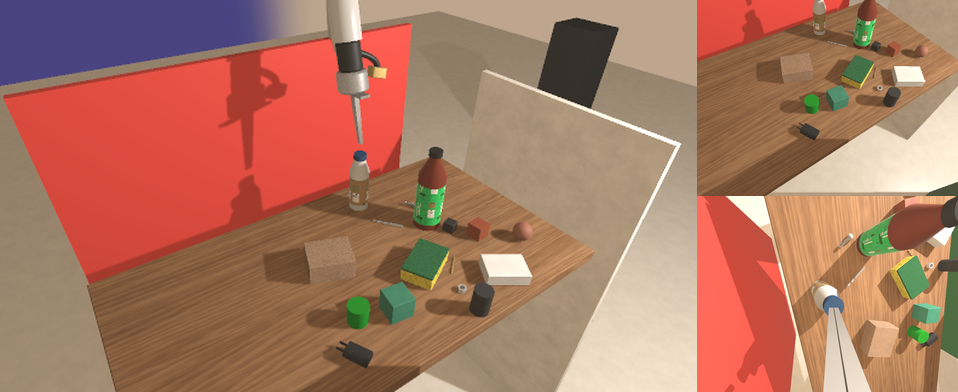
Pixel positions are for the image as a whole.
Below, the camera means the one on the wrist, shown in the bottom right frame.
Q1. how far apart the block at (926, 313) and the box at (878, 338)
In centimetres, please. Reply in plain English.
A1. The box at (878, 338) lies at a distance from the block at (926, 313) of about 16.3cm.

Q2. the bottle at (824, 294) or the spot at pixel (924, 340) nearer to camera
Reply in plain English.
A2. Weighing the bottle at (824, 294) against the spot at pixel (924, 340) for camera distance, the nearer is the bottle at (824, 294).

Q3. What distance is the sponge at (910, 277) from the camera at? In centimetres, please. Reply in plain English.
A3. From where the picture was taken, the sponge at (910, 277) is about 32.0cm away.

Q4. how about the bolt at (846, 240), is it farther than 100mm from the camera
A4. Yes.

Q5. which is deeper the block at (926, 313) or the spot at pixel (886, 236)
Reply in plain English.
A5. Out of the block at (926, 313) and the spot at pixel (886, 236), the one further from the camera is the block at (926, 313).

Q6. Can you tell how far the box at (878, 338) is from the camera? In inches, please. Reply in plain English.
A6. The depth of the box at (878, 338) is 12.9in.

